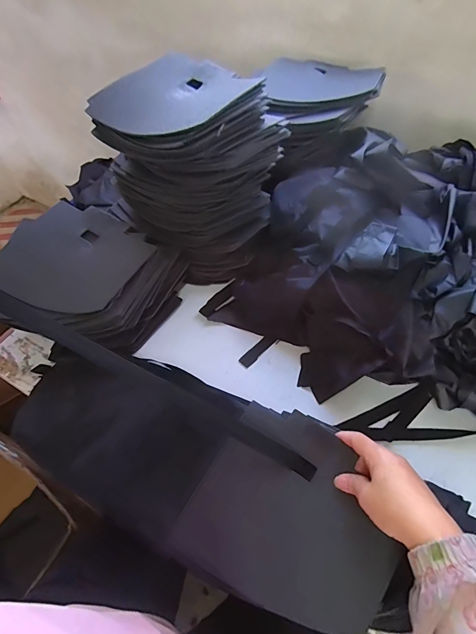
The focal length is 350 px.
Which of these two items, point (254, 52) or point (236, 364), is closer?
point (236, 364)

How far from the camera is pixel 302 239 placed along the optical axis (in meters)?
0.60

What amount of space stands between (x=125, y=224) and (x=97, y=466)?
0.38m

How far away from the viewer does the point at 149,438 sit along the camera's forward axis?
0.51m

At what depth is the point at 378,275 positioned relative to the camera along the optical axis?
21.17 inches

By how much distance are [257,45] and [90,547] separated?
107.0cm

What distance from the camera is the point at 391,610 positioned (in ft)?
1.19

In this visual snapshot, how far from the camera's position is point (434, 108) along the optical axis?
2.531ft

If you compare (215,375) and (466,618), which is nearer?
(466,618)

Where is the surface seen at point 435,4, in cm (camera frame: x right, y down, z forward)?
(36.3, -57.6, 65.1)

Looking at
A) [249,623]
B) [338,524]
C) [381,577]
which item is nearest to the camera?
[381,577]

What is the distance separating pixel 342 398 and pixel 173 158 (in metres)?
0.43

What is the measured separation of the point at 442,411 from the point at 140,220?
61.4 centimetres

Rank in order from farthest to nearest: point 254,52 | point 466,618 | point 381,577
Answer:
point 254,52, point 381,577, point 466,618

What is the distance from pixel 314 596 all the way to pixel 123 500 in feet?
0.87

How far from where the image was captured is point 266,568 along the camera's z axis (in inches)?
16.06

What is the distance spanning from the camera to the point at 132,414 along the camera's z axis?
1.730 feet

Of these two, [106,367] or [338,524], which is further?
[106,367]

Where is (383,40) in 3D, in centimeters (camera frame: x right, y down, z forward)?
(29.2, -55.7, 71.1)

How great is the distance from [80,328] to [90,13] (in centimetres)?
100.7

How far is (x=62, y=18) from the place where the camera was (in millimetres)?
1048

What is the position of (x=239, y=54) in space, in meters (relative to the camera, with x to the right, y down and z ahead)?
(0.003, -0.648, 0.871)

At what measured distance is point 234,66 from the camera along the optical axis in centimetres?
89.4
